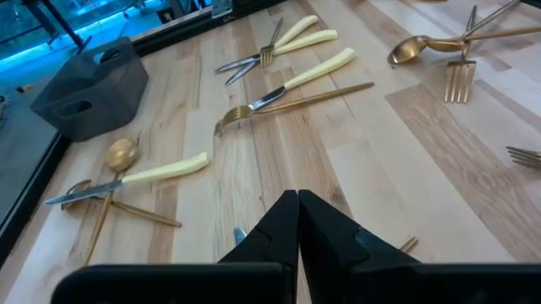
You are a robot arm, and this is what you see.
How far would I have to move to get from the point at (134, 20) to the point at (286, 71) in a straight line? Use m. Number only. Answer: 4.00
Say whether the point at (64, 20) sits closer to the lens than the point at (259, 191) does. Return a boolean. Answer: False
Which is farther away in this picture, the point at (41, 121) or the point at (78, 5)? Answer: point at (78, 5)
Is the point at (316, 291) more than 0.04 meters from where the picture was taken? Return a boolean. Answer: True
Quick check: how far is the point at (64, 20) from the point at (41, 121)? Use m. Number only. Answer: 1.87
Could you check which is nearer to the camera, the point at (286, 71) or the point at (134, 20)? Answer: point at (286, 71)
